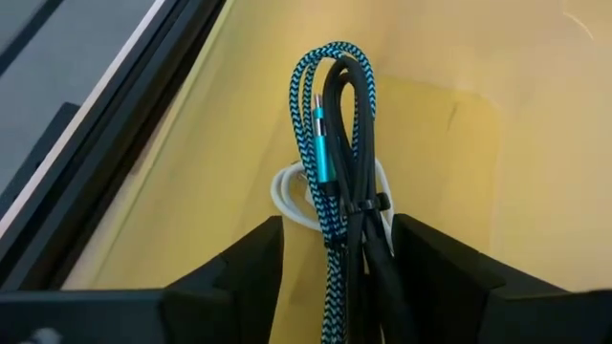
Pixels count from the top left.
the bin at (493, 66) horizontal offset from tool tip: right: 87 mm
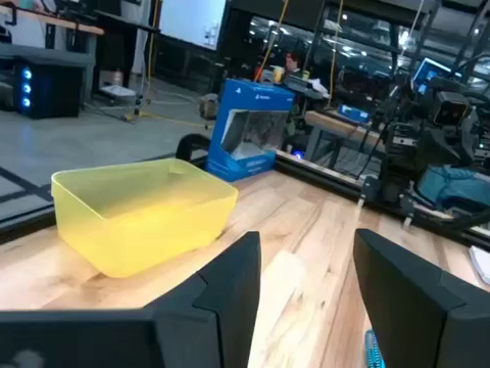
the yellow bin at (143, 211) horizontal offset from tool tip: left: 189 mm
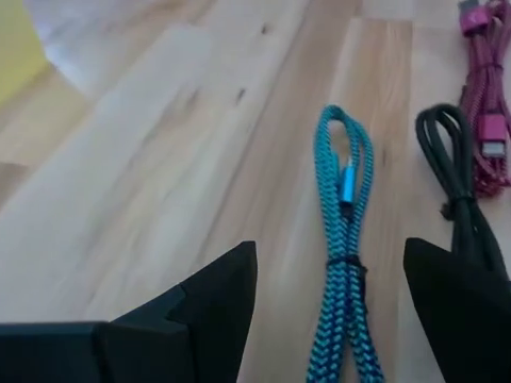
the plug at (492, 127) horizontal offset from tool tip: right: 72 mm
